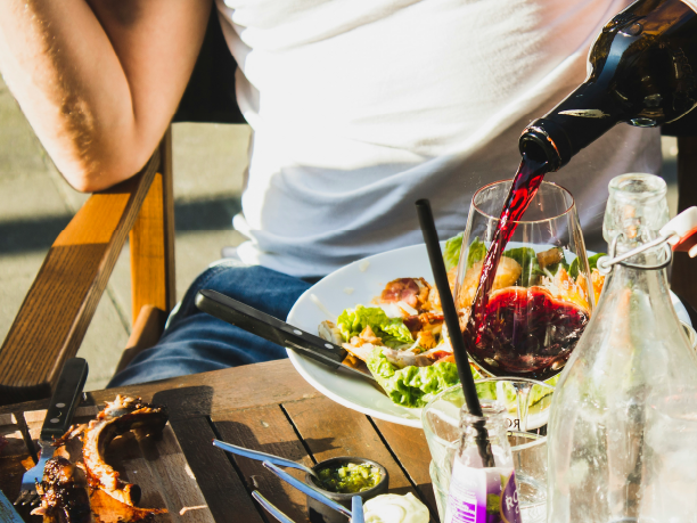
Query: Estimate the distance between the camera and the wine glass near column 524, row 285.
Result: It's about 100.7 centimetres away.
Query: Estimate the distance between the camera and the spot at column 637, row 444.
Result: It's about 88.8 centimetres away.
Query: Estimate the distance between the camera and the white plate near column 345, row 299.
Result: It's about 122.3 centimetres away.
Query: Estimate the distance between the camera and the metal knife near column 278, row 333.
Result: It's about 113.2 centimetres away.
Query: Estimate the distance between the camera and the black drinking straw.
Result: It's about 83.1 centimetres away.
